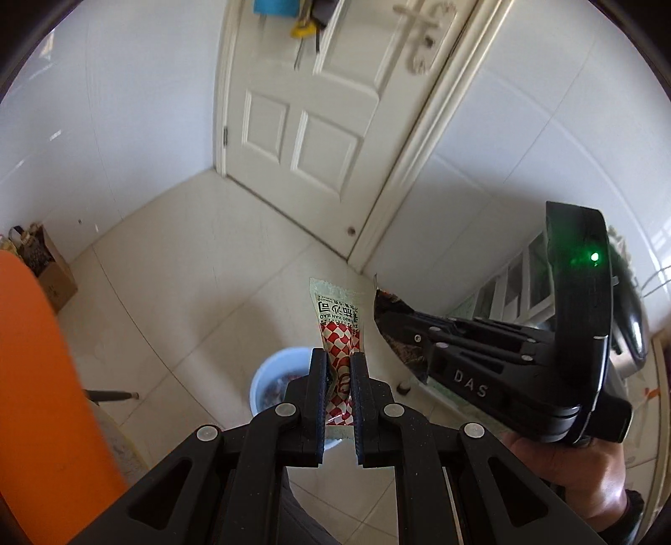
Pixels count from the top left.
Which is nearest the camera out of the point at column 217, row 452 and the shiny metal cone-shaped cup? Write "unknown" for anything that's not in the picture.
unknown
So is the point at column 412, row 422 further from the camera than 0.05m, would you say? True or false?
True.
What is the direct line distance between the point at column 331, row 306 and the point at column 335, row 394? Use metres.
0.041
